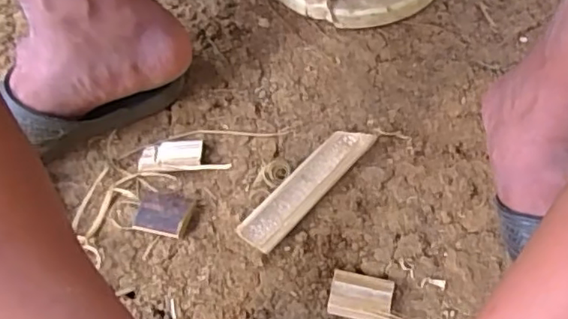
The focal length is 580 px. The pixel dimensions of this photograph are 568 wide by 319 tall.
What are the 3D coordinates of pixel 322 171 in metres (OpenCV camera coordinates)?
(0.036, 0.012, 0.510)

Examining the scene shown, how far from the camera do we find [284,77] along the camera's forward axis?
58.7 centimetres

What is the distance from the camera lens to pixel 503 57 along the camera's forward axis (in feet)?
1.884

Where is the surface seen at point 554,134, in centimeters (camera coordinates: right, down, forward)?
(19.4, -1.8, 39.5)

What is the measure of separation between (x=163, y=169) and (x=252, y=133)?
0.088m

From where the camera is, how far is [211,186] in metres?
0.531

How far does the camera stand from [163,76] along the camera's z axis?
0.531 meters

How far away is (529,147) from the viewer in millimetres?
405

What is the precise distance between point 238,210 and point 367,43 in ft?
0.718

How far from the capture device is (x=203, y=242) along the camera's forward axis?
19.68 inches

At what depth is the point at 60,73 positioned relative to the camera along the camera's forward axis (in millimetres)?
498

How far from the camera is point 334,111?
1.826ft

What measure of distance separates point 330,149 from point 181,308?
18.8 cm

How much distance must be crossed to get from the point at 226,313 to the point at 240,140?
0.168 m

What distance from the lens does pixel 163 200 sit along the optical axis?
0.513 m

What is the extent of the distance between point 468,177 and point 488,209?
0.119 ft

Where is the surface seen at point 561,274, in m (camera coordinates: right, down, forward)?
(0.121, 0.050, 0.233)
